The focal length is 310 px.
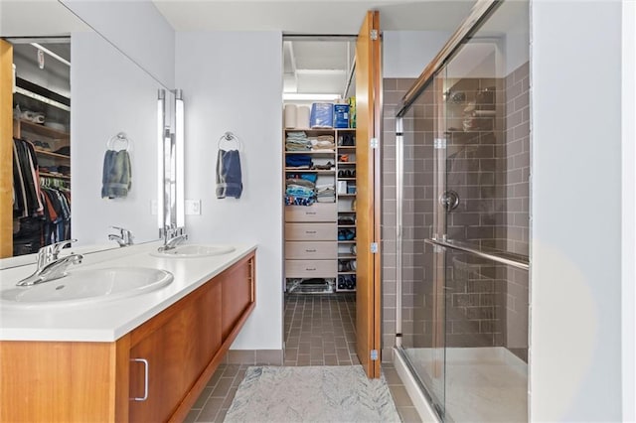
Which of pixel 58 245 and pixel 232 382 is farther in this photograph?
pixel 232 382

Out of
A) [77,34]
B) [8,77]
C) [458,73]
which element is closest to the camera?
[8,77]

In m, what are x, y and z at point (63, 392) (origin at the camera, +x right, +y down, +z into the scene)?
(-0.58, 0.42, 0.72)

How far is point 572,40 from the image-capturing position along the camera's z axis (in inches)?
14.3

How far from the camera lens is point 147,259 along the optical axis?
5.45 ft

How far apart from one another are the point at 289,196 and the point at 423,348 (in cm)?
229

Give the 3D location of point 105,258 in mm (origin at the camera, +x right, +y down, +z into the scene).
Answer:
(-1050, 234, 1550)

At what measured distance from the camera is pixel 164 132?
84.9 inches

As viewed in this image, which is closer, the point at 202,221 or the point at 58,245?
the point at 58,245

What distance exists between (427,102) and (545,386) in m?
1.87

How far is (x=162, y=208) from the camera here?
6.93 ft

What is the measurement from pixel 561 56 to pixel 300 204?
3.40 m

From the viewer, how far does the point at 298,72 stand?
3697 mm

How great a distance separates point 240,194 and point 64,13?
128 cm

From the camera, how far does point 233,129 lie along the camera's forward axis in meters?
2.29

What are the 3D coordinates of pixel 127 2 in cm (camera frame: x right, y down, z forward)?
(-107, -118, 176)

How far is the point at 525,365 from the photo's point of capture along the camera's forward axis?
1.48 meters

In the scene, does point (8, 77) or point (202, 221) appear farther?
point (202, 221)

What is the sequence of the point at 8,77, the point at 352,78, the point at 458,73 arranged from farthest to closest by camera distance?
the point at 352,78, the point at 458,73, the point at 8,77

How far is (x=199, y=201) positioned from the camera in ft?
7.55

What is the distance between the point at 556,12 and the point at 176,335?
121 cm

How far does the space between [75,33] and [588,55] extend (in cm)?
181

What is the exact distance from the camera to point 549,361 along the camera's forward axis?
0.40 meters
